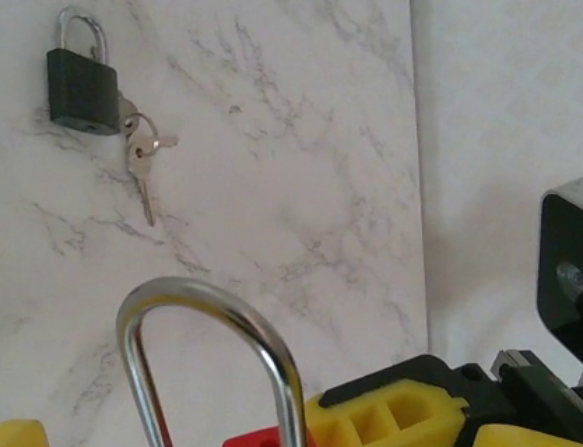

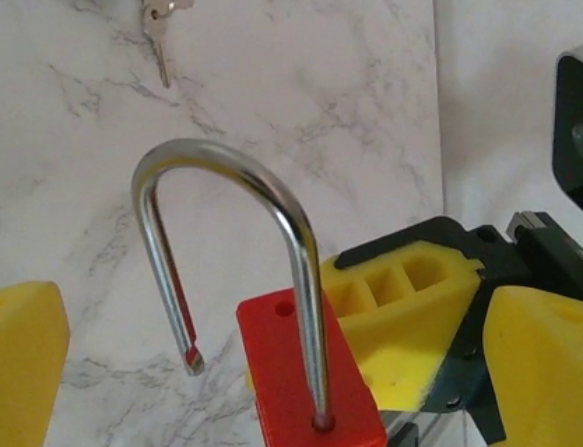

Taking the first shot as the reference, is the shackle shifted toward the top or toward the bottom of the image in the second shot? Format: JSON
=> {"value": "toward the top"}
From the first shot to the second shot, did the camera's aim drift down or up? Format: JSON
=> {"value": "down"}
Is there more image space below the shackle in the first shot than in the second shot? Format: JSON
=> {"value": "no"}
